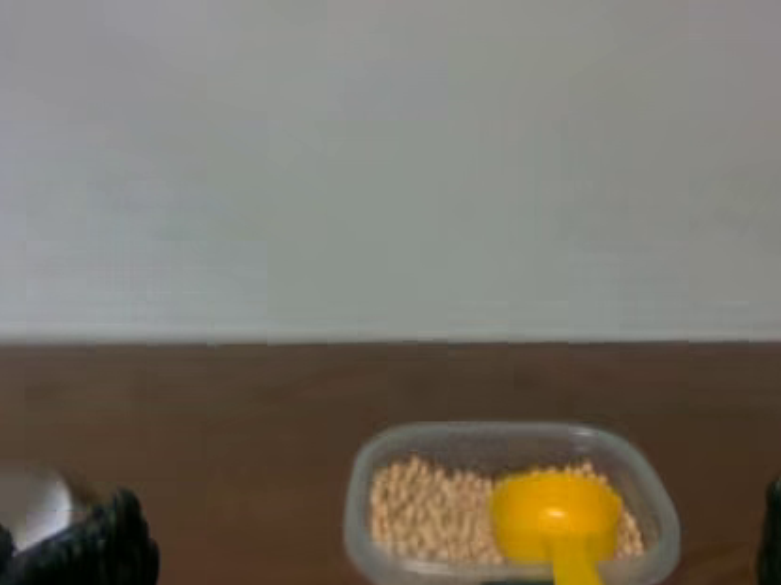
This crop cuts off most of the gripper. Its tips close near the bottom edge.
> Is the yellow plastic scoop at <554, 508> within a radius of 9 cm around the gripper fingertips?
Nope
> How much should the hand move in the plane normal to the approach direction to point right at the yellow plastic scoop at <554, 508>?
Right 5.5 cm, down 13.6 cm
